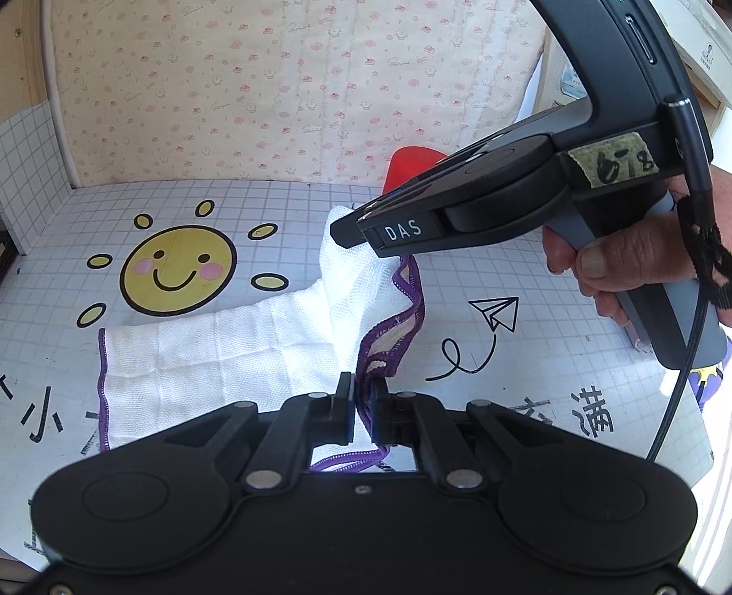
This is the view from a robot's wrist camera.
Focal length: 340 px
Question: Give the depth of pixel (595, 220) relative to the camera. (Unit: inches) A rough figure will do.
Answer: 4

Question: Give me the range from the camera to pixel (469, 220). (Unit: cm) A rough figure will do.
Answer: 10

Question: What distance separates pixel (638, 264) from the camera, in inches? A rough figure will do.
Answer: 4

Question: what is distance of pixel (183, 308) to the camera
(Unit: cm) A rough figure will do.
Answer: 26

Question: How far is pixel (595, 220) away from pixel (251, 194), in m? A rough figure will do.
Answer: 0.36

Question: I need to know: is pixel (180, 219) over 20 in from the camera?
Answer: No

